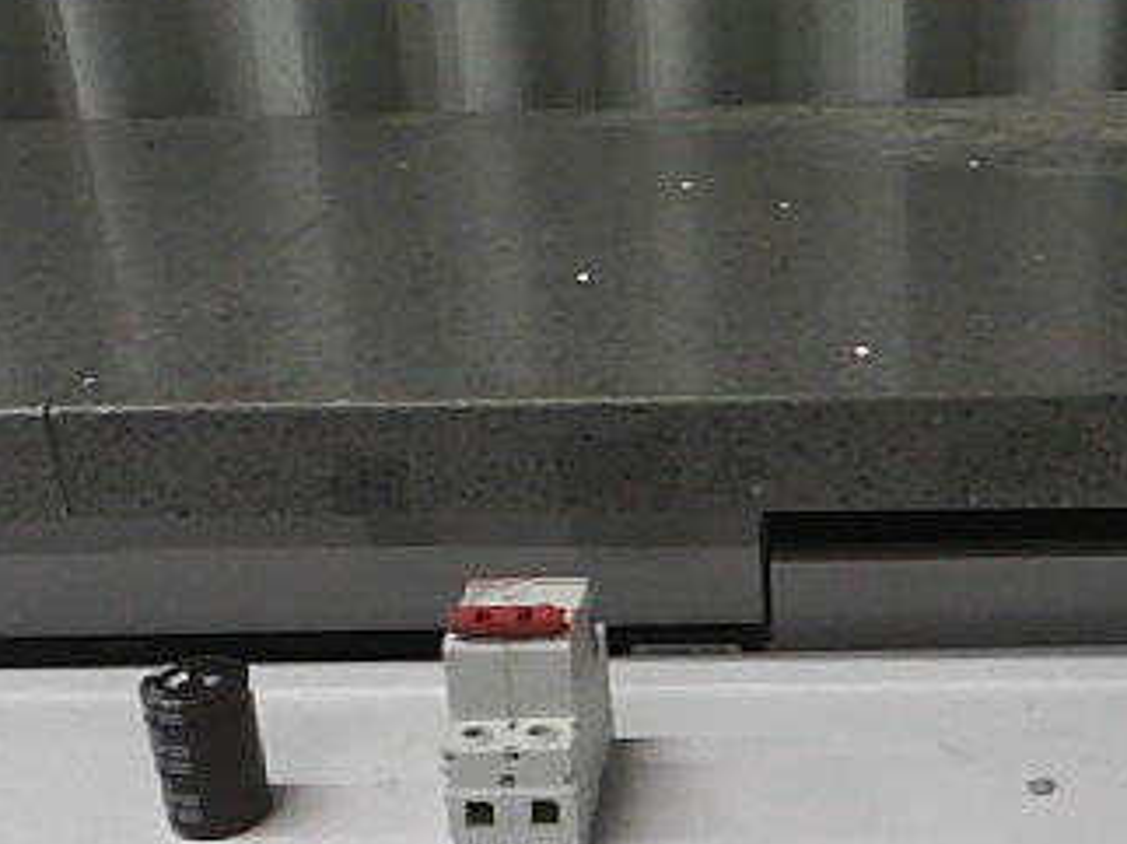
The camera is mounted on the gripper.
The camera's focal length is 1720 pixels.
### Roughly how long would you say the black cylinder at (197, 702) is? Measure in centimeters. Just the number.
5.2

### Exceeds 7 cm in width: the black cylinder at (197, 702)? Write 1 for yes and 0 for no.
0

